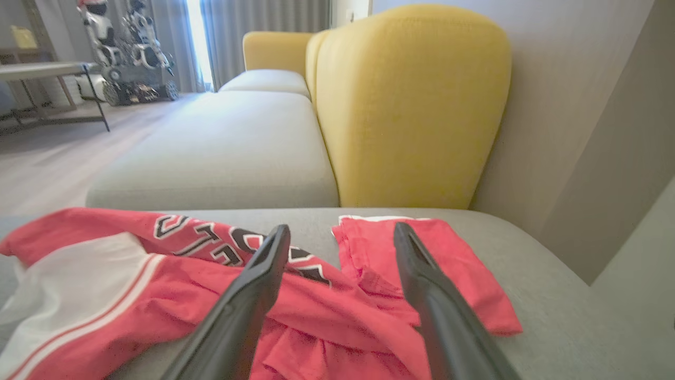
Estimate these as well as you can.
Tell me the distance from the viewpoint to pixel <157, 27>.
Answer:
Seen from the camera, pixel <157, 27> lies at a depth of 2.86 m.
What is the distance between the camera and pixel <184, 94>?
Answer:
Pixel <184, 94> has a depth from the camera of 3.16 m.
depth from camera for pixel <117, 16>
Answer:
In camera coordinates, pixel <117, 16> has a depth of 2.63 m.
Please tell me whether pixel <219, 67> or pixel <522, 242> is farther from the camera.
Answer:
Seen from the camera, of pixel <219, 67> and pixel <522, 242> the further one is pixel <219, 67>.
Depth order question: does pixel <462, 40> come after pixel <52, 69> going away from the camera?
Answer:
No.
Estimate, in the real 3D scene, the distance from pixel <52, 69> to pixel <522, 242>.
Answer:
Pixel <522, 242> lies at a distance from pixel <52, 69> of about 2.49 m.
